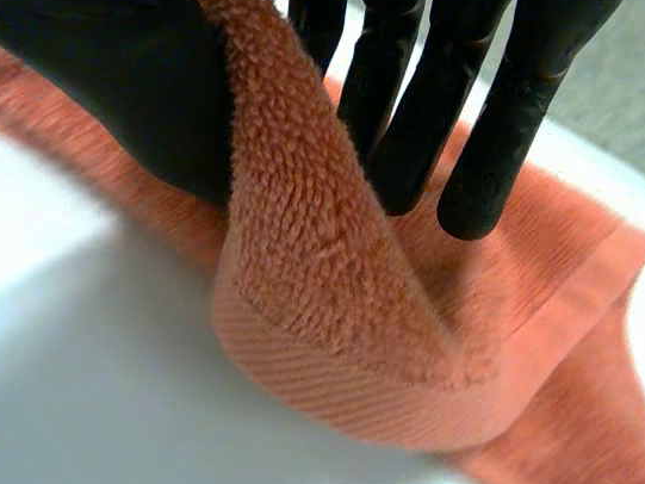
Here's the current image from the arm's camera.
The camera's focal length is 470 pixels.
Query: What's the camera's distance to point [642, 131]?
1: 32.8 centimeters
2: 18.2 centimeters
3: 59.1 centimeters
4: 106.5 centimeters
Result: 3
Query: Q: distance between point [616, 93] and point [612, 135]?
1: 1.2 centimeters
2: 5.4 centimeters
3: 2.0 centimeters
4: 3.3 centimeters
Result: 2
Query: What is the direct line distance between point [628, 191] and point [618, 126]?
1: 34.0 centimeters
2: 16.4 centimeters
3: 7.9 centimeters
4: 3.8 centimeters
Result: 2
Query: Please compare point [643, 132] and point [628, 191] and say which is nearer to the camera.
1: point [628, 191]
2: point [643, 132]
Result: 1
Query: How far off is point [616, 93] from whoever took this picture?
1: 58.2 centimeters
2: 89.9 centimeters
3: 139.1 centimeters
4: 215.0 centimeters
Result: 1
